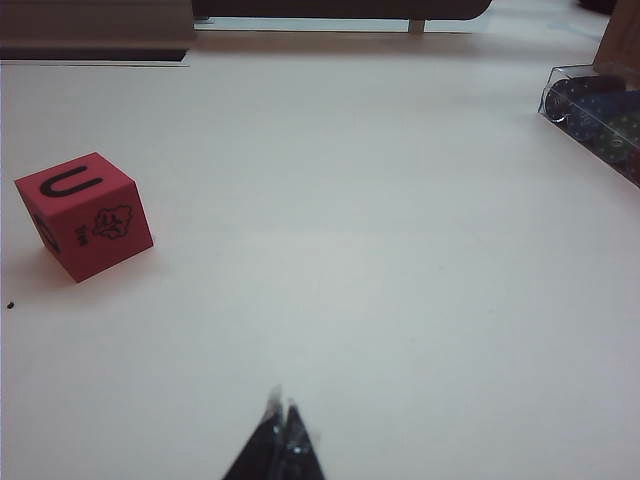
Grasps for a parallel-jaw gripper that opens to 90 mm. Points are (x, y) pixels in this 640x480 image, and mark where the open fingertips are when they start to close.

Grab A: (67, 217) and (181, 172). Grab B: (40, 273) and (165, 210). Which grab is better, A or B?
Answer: B

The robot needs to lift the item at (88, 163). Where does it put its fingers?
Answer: [[33, 259], [142, 197]]

